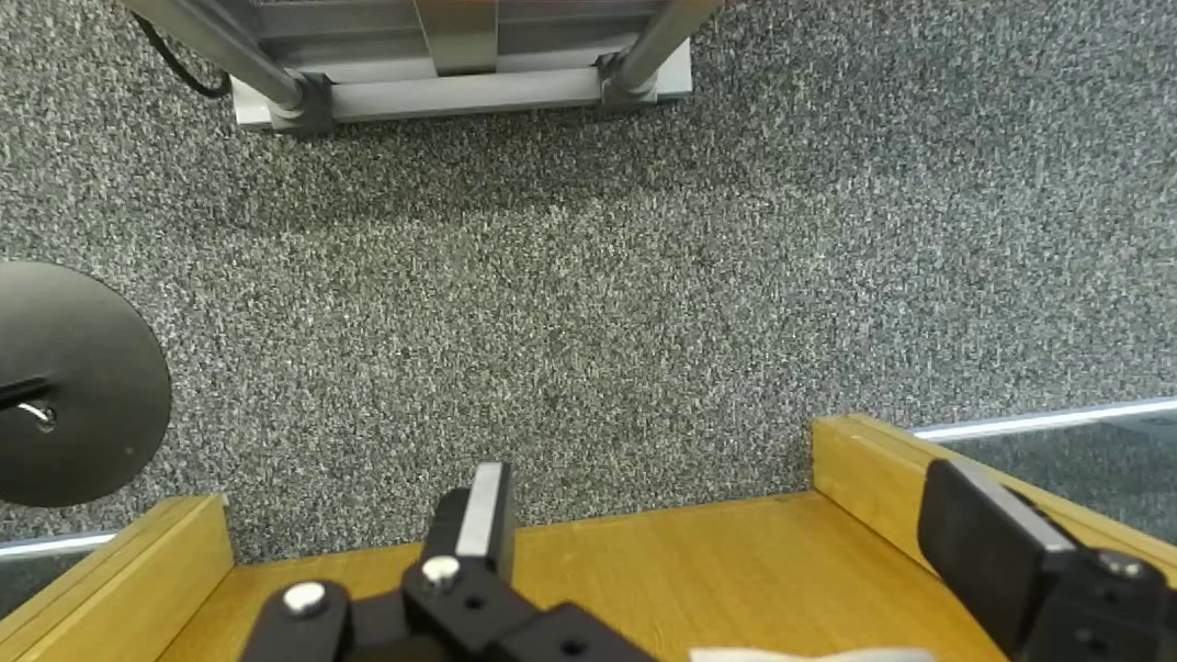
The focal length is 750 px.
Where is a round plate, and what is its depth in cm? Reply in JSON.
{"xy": [19, 320], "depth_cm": 104.5}
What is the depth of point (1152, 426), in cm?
122.1
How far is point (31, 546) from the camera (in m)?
1.101
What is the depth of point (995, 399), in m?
1.223
